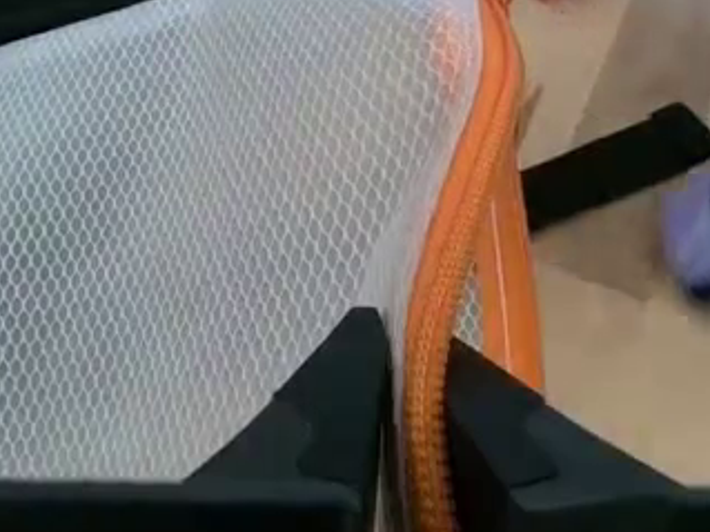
The estimated depth of the point at (619, 250) from the camera is 289 mm.
Along the camera's viewing axis, the point at (457, 457) is 70 mm out.
The point at (655, 181) lies at a distance from the point at (535, 47) of about 91 mm.
The actual distance between the point at (541, 312) and the point at (682, 83) is close to 146 mm.
